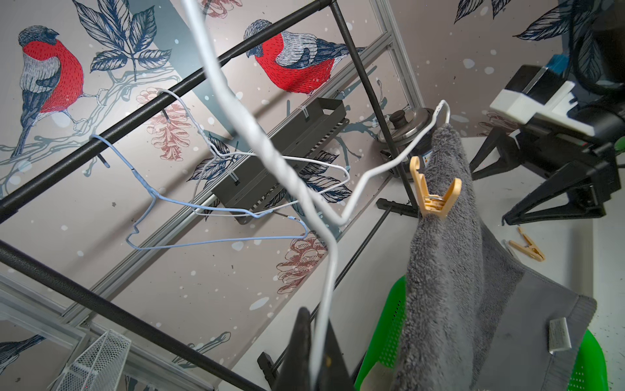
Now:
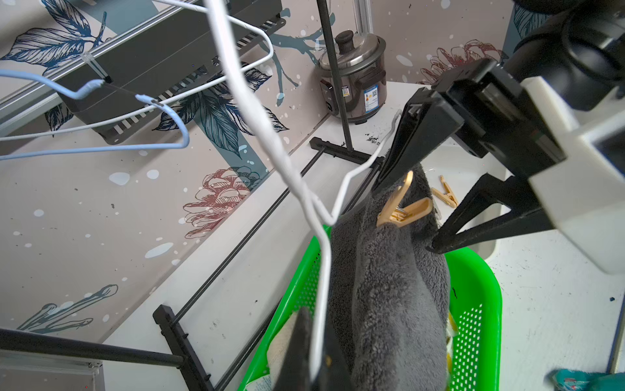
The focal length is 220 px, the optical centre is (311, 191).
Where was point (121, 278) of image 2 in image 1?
[233, 326]
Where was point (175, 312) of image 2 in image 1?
[274, 360]
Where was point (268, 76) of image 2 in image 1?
[336, 156]
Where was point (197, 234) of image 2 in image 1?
[286, 290]
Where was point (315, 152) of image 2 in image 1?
[382, 211]
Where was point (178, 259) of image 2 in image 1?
[272, 312]
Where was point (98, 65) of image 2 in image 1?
[234, 174]
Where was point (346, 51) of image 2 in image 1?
[400, 126]
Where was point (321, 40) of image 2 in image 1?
[376, 120]
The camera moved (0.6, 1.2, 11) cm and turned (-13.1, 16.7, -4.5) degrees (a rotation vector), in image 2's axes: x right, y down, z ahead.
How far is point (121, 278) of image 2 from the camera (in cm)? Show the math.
In image 1: (233, 326)
Lens distortion: small, but non-square pixels can throw off triangulation
Estimated depth ≈ 55.2 cm
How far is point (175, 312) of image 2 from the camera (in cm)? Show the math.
In image 1: (274, 360)
Lens distortion: small, but non-square pixels can throw off triangulation
Estimated depth ≈ 51.3 cm
